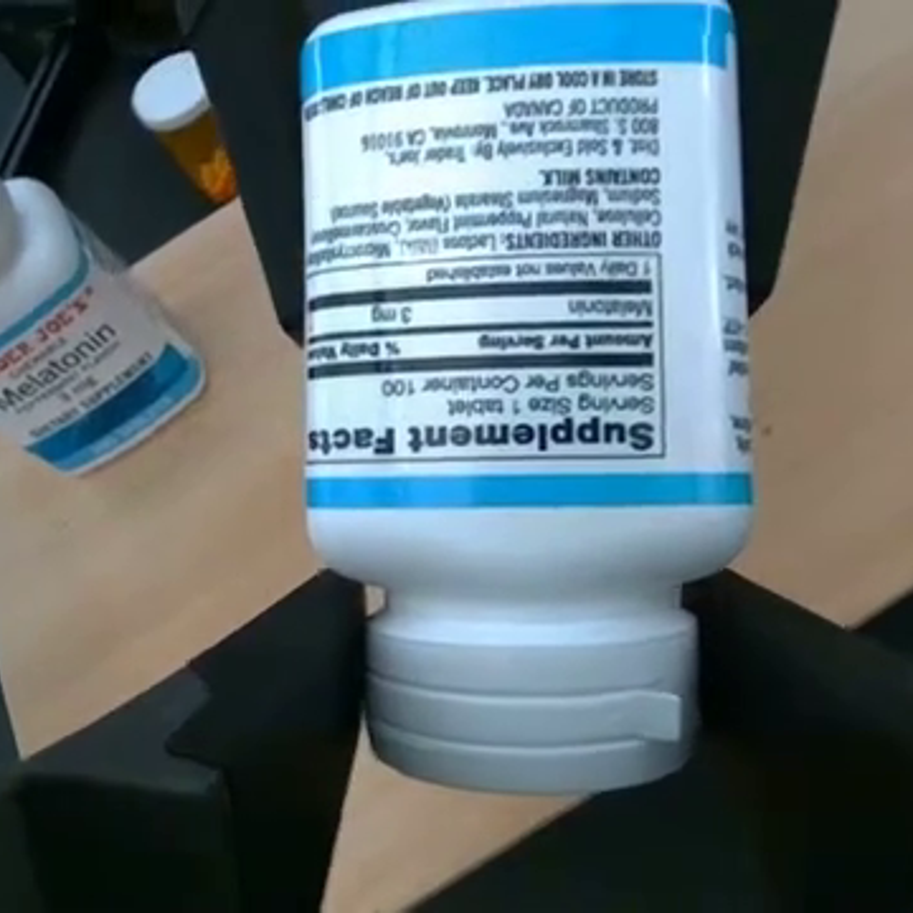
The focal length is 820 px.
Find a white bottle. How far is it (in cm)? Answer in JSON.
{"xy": [531, 490], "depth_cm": 8.2}
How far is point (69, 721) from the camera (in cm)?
19.7
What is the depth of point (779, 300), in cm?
19.2
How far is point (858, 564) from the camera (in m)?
0.165
